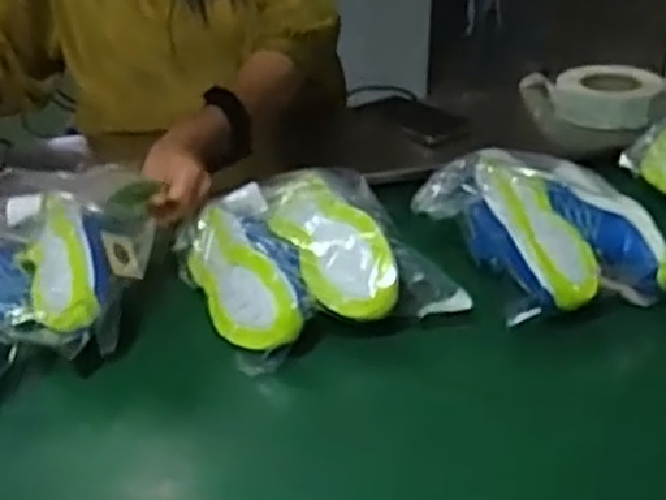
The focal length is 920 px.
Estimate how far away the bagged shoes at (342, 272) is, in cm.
87.8
